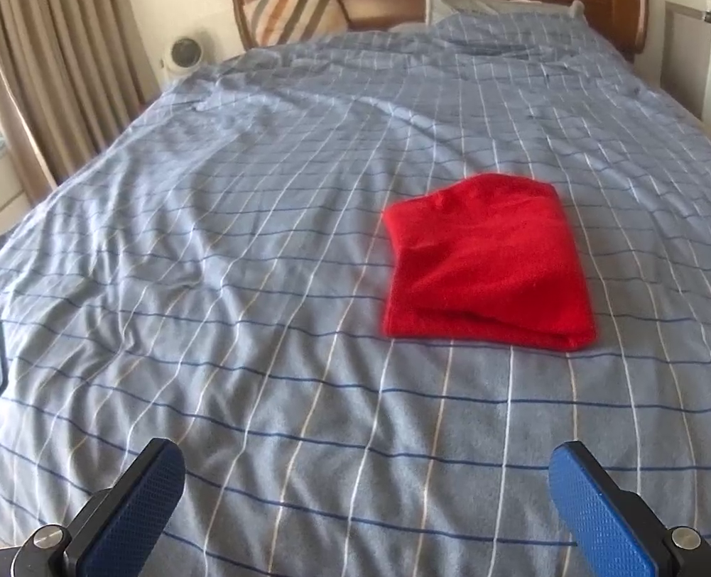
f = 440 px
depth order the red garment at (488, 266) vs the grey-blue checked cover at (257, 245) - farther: The grey-blue checked cover.
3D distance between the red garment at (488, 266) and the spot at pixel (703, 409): 22.3 centimeters.
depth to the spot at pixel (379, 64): 117.6 centimeters.
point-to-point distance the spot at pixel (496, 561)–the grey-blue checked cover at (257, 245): 41.2 centimeters.
